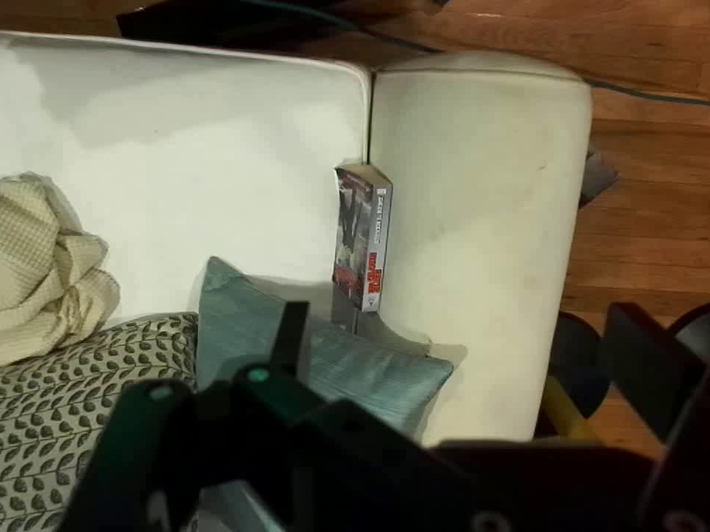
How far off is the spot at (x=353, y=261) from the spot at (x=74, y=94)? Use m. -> 0.420 meters
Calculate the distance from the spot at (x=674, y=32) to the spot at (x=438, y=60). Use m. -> 0.788 meters
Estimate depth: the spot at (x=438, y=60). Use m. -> 0.631 meters
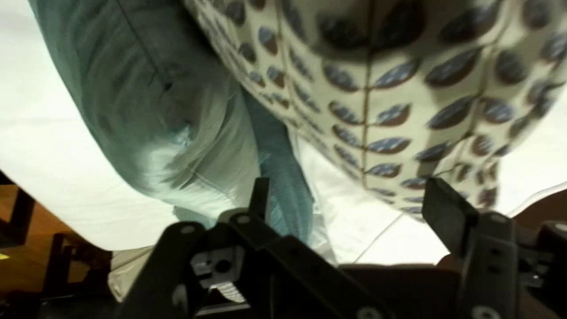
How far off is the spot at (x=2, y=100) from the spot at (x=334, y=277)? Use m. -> 0.737 meters
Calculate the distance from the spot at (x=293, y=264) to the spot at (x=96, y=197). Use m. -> 1.010 meters
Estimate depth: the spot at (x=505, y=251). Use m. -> 0.093 meters
